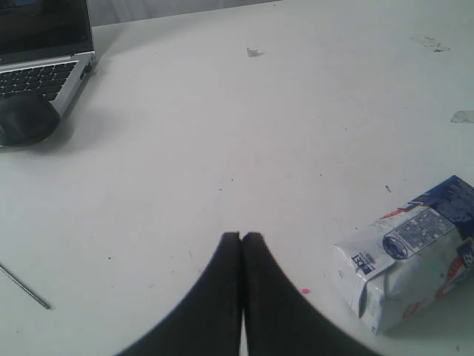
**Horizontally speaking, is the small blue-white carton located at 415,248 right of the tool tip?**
Yes

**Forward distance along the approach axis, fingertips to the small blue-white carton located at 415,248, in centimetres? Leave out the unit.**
6.4

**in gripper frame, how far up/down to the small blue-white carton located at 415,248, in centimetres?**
3.9 down

